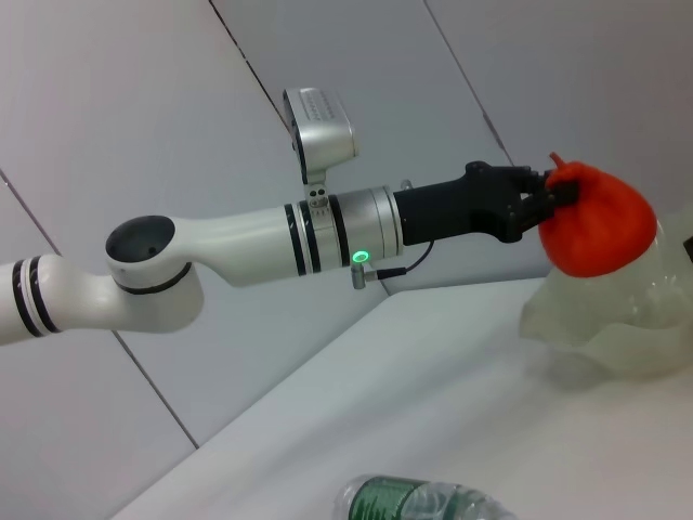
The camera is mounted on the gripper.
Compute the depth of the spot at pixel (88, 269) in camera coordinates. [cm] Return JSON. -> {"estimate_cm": 89.1}
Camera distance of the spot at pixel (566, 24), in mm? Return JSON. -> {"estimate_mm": 606}
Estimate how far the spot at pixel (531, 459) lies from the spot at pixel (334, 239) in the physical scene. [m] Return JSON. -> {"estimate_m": 0.219}
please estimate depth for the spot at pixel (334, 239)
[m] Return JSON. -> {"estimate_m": 0.485}
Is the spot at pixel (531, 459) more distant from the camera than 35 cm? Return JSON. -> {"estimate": true}
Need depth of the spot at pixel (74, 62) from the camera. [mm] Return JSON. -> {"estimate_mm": 901}
